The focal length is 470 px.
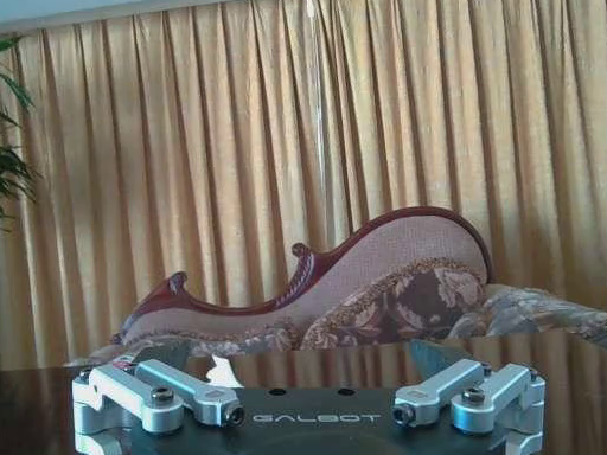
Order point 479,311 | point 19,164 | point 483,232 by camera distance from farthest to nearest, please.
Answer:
point 483,232 > point 19,164 > point 479,311

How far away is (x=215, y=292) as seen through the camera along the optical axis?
2.62 m

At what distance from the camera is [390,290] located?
1784 mm

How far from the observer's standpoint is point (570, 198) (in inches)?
101.91

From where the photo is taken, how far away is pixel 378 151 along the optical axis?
8.644 feet

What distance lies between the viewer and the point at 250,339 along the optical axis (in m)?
1.85

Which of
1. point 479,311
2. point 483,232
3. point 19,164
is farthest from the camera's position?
point 483,232

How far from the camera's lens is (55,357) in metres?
2.61

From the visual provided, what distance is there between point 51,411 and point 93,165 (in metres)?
2.26

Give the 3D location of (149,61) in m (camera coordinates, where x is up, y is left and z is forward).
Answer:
(0.957, 0.882, 2.639)

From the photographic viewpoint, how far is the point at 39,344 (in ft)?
8.62

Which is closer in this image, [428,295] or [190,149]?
[428,295]

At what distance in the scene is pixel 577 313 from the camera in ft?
4.26

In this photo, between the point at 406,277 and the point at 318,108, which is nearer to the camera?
the point at 406,277

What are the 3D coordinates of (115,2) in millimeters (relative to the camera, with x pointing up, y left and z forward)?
(1170, 978, 2382)

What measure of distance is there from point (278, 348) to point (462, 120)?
1648 mm

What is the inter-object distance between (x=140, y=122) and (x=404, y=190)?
1553mm

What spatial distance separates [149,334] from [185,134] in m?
1.24

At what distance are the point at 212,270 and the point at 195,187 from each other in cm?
48.4

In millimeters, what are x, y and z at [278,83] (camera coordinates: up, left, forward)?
(803, 144, 2605)

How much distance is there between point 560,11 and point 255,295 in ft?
7.44

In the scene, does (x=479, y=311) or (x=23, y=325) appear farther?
(x=23, y=325)

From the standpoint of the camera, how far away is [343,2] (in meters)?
2.63
